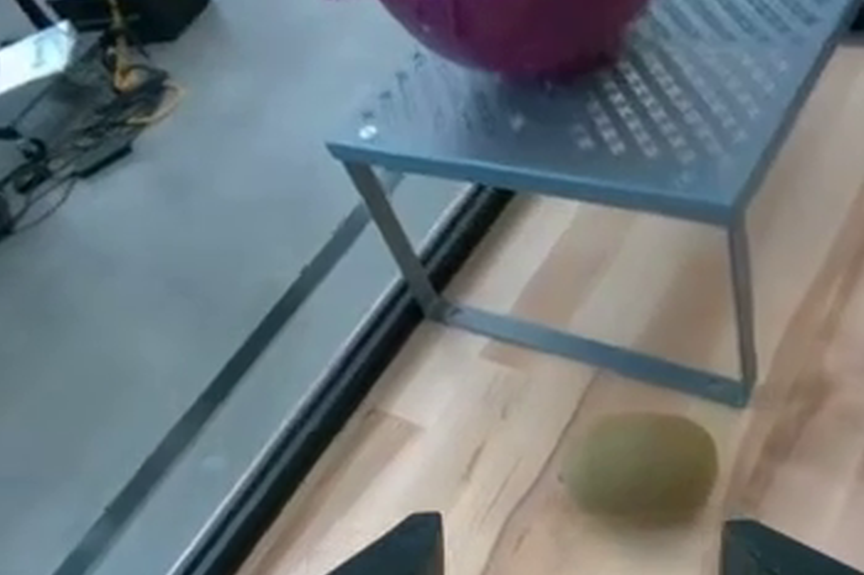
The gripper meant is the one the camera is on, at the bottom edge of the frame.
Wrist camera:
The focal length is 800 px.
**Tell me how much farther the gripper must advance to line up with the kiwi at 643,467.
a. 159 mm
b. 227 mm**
b.

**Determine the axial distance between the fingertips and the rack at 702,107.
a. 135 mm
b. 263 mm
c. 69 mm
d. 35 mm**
b.

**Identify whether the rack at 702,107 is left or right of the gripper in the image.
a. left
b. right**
b.

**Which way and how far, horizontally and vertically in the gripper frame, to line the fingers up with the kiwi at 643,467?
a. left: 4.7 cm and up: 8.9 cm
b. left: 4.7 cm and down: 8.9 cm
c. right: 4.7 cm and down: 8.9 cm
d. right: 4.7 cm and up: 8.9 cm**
c.

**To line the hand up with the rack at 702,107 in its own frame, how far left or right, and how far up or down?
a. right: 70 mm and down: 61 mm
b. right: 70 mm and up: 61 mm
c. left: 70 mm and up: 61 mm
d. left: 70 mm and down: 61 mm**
b.

